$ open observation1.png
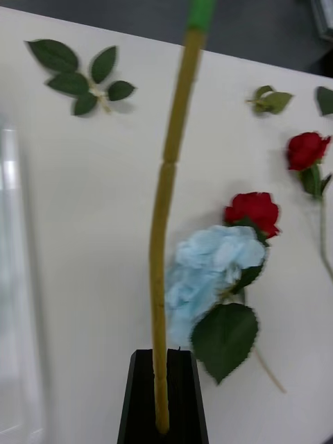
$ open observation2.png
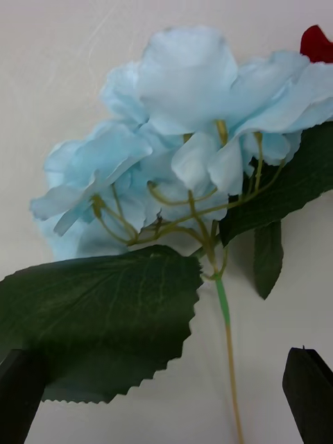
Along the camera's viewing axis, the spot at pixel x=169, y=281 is 10.3 cm out.
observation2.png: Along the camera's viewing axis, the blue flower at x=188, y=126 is 10.8 cm out.
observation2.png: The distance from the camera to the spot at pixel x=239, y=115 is 10.8 cm.
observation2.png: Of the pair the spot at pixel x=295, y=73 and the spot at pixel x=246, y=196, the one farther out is the spot at pixel x=246, y=196.
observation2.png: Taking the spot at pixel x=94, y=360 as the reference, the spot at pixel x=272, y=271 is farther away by 8.2 cm.
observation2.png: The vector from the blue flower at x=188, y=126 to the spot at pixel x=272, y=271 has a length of 11.7 cm.
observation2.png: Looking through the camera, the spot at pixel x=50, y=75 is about 18.2 cm away.
